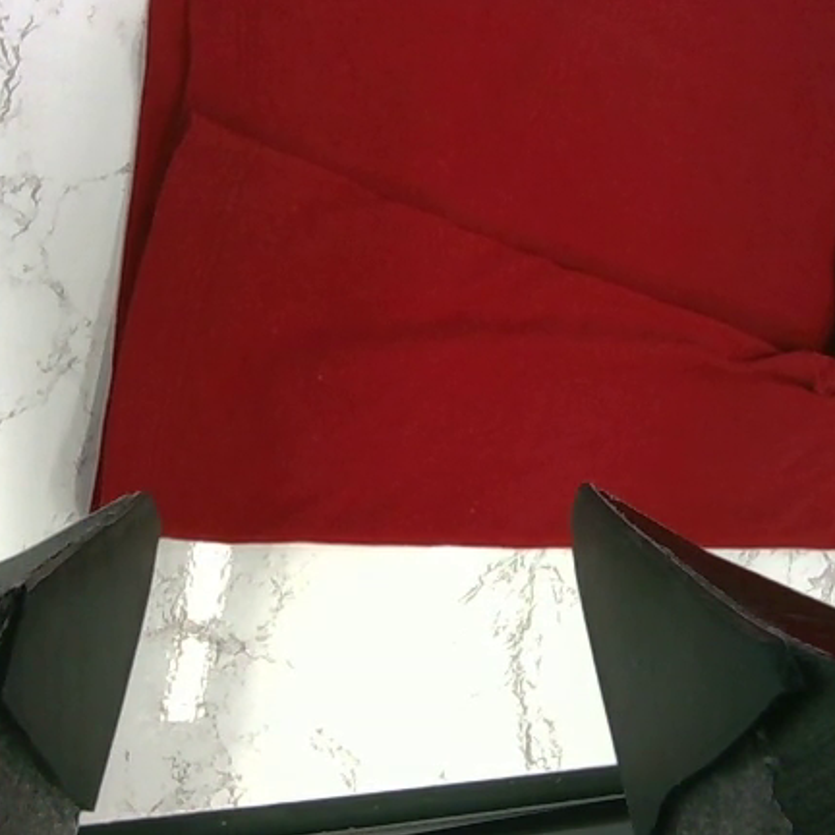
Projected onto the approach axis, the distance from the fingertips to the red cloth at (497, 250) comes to 17.7 cm.
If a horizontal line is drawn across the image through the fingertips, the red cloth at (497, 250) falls above it.
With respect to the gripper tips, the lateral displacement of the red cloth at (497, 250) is 5.7 cm to the right.
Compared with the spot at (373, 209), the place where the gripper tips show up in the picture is lower.
